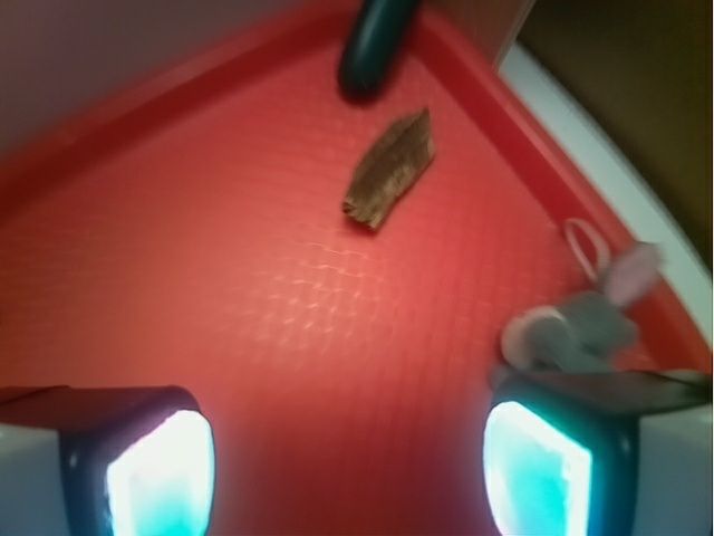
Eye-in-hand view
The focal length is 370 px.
**Question:** How far back from the lens is the point at 531,334? Use mm.
**Answer:** 125

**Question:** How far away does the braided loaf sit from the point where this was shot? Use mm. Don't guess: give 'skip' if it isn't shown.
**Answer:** skip

**Question:** How far is the point at 602,116 to the point at 250,278? Use mm.
**Answer:** 196

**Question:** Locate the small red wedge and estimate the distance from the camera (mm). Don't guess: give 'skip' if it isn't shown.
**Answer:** skip

